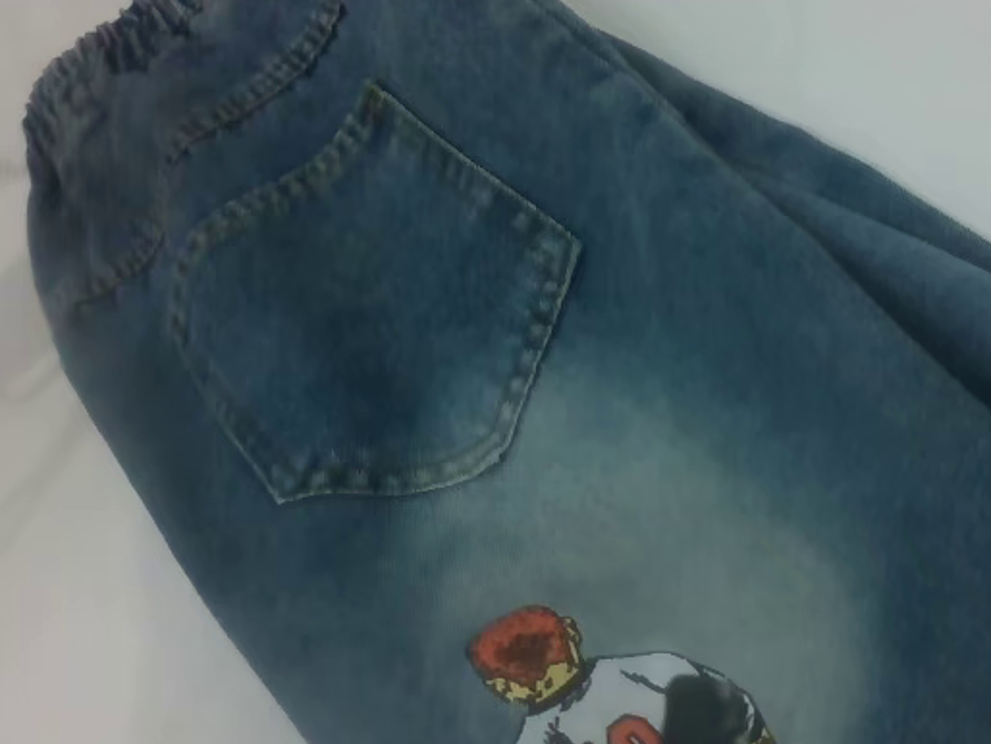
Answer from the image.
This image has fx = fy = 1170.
The span of the back pocket at [367, 305] from edge to edge is 10.2 cm.
From the viewpoint of this photo, the back pocket at [367, 305] is 32.3 cm away.
